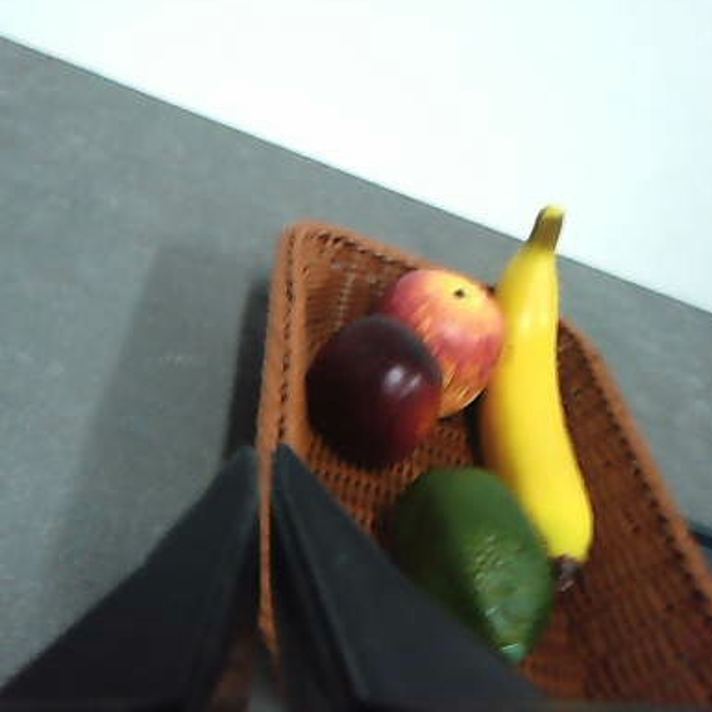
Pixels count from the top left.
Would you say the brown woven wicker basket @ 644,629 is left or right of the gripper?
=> Should be right.
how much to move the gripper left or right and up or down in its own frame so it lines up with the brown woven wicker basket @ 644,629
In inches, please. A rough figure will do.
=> You'd move 6 inches right and 7 inches down.
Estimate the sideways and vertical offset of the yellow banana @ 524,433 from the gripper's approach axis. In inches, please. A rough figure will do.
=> Shift 5 inches right and 6 inches down.
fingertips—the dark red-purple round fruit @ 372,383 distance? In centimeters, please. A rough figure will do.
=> Distance is 26 centimeters.
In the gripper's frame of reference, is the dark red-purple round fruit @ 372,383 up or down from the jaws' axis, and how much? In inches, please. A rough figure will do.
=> Move 4 inches down.
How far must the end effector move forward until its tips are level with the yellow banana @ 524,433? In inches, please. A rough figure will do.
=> 10 inches from the fingertips.
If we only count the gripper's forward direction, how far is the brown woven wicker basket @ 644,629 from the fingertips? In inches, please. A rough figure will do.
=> Approx. 7 inches.
